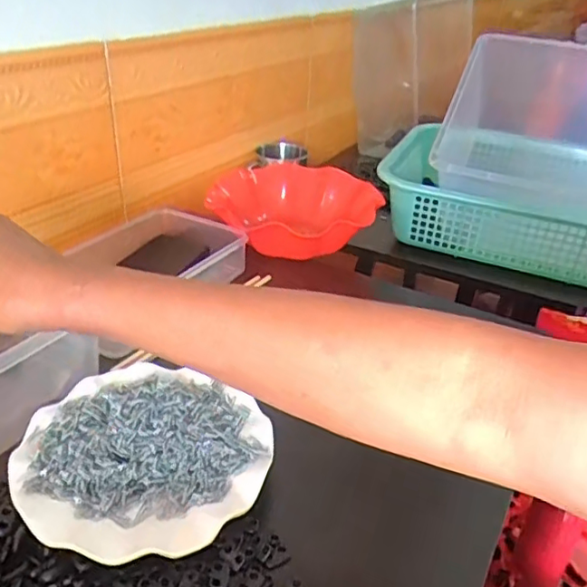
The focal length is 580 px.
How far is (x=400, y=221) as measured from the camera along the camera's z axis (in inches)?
30.71

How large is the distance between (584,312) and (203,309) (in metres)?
0.55

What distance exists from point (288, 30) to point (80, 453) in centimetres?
89.6

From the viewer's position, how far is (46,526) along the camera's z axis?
1.229 ft

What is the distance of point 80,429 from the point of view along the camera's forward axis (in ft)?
1.46

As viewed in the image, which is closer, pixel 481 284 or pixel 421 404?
pixel 421 404

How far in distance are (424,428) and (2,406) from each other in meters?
0.37

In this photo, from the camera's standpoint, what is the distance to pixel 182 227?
75.4 cm

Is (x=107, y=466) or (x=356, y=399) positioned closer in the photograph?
(x=356, y=399)

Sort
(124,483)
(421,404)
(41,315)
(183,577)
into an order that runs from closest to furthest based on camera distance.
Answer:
(421,404) → (41,315) → (183,577) → (124,483)

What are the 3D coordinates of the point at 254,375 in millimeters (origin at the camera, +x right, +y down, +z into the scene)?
(-22, 45, 317)

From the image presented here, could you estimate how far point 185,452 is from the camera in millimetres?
434

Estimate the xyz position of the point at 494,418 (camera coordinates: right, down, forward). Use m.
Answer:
(0.097, 0.060, 0.279)

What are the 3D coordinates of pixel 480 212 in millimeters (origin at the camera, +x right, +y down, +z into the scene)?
(228, -99, 708)

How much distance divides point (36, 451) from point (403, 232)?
0.54 meters

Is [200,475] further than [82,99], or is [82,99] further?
[82,99]

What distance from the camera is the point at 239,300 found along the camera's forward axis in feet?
1.06

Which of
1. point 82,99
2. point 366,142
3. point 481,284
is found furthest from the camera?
point 366,142

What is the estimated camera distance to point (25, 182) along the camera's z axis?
1.910 ft

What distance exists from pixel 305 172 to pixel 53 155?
38.2cm

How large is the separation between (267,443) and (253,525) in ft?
0.20

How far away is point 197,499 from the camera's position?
406 millimetres

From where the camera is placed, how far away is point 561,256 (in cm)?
70.6
